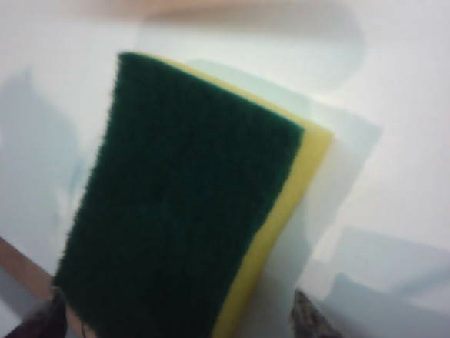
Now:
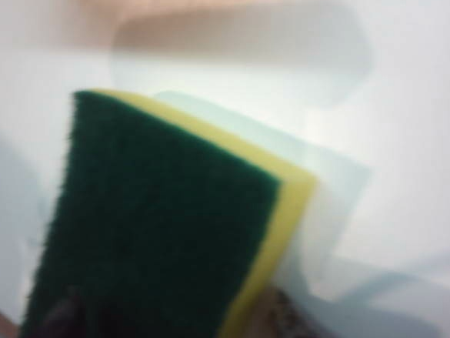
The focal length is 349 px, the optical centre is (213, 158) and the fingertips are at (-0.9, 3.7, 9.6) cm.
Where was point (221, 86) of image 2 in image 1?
[247, 54]
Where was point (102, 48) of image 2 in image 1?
[138, 19]
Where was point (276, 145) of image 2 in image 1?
[294, 106]
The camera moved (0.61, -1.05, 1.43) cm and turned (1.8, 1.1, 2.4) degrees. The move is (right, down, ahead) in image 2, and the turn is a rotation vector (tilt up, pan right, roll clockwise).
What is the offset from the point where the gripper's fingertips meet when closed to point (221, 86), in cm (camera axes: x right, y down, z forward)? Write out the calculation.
In image 1: (247, 54)
Lens distortion: small
With the camera's turn undone = (247, 54) rotated by (-1.8, -1.1, -2.4) degrees = (236, 65)
Parallax in y = 65 - 86 = -21 px
Pixels from centre = 65 - 158 = -93 px
Depth = (focal length · move down - pixels from centre · move ahead) / parallax = (349 · (-1.05) - (-93) · 1.43) / (-21) = (-366.45 - (-132.99)) / (-21) = -233.46 / (-21) = 11.1 cm
Right of the camera = (x - centre x) · depth / focal length = (221 - 213) · 11.1 / 349 = 0.3 cm
Down from the camera = (y - centre y) · depth / focal length = (86 - 158) · 11.1 / 349 = -2.3 cm
Offset = (right, down, depth) - fingertips = (0.3, -2.3, 11.1) - (-0.9, 3.7, 9.6) = (1.2, -6.0, 1.5) cm
Between the fingers? no
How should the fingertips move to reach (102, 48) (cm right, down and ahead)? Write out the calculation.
In image 1: (138, 19)
Lens distortion: small
With the camera's turn undone = (138, 19) rotated by (-1.8, -1.1, -2.4) degrees = (126, 34)
Parallax in x = 126 - 102 = 24 px
Pixels from centre = 126 - 213 = -87 px
Depth = (focal length · move right - pixels from centre · move ahead) / parallax = (349 · 0.61 - (-87) · 1.43) / 24 = (212.89 - (-124.41)) / 24 = 337.3 / 24 = 14.1 cm
Right of the camera = (x - centre x) · depth / focal length = (102 - 213) · 14.1 / 349 = -4.5 cm
Down from the camera = (y - centre y) · depth / focal length = (48 - 158) · 14.1 / 349 = -4.4 cm
Offset = (right, down, depth) - fingertips = (-4.5, -4.4, 14.1) - (-0.9, 3.7, 9.6) = (-3.6, -8.1, 4.5) cm
Between the fingers? no
